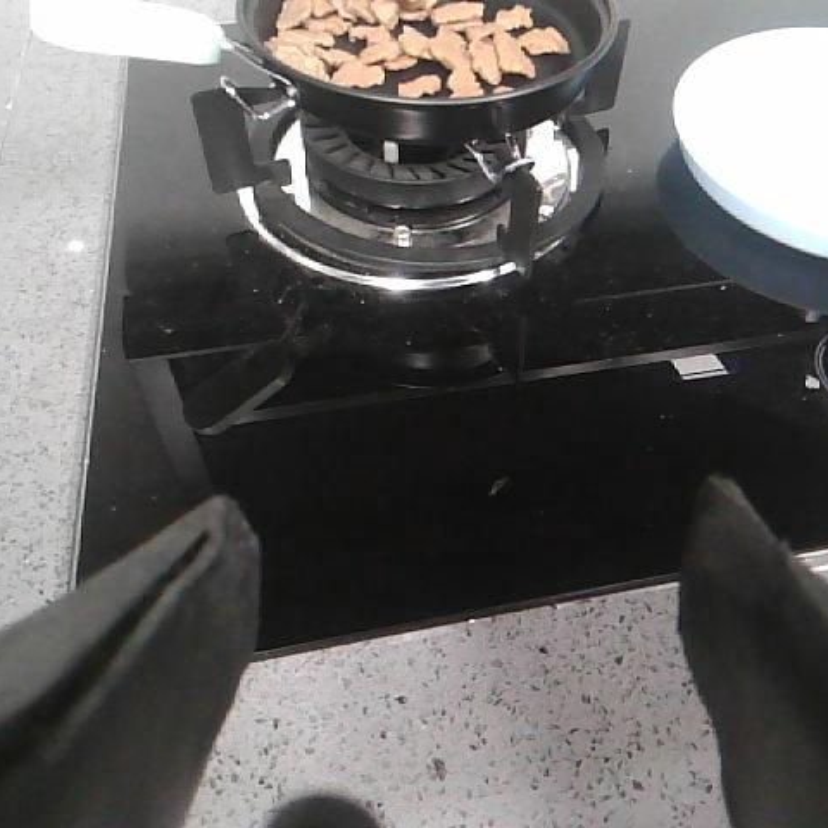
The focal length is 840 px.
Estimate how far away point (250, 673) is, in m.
0.266
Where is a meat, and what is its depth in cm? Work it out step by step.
Pixel: (540, 42)
Endpoints: (518, 41), (566, 41)
Size in pixels = 566 − 518 = 48 px
True size ≈ 2.3 cm
Depth = focal length × true size / size in pixels = 840 × 2.3 / 48 = 40.2 cm
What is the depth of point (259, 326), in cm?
36.1
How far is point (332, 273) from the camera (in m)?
0.377
